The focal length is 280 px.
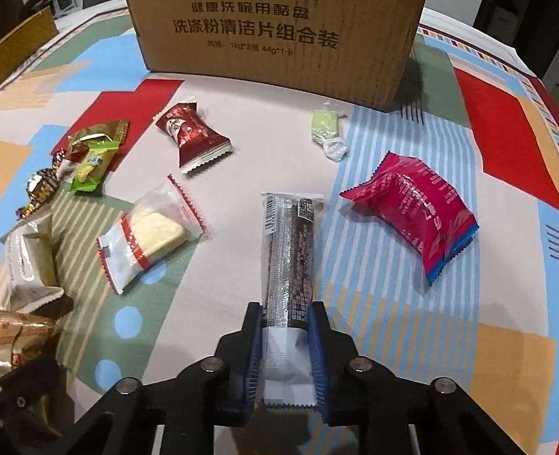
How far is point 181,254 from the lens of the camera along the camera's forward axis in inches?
5.63

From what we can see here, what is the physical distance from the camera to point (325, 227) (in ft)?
0.492

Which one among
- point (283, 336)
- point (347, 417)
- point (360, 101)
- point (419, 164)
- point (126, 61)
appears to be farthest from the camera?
point (126, 61)

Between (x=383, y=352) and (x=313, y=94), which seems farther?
(x=313, y=94)

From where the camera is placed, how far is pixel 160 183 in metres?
0.165

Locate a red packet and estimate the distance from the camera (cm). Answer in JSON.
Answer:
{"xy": [193, 138], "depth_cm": 16.2}

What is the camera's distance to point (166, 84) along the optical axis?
0.717 ft

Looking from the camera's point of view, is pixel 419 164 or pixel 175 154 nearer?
pixel 419 164

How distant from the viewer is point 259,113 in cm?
19.4

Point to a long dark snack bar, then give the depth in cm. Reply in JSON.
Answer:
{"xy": [290, 239], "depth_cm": 12.9}

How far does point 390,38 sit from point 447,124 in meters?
0.096

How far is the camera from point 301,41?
16.7cm

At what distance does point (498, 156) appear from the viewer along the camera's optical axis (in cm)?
18.2

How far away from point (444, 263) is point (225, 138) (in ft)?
0.477

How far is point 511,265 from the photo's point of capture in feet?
0.447

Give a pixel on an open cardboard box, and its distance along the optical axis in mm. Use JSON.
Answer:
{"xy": [275, 9], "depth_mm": 148}

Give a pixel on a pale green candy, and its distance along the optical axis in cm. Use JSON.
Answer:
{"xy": [326, 124], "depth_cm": 17.6}

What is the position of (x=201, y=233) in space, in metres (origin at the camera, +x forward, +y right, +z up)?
(0.144, -0.041, -0.003)

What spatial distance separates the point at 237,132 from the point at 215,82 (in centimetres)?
7.2

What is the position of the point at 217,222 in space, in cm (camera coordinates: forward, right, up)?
(15.2, -3.3, 0.3)

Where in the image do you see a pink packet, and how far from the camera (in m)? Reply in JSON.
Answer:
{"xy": [418, 216], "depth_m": 0.124}

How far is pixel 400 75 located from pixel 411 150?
55 mm
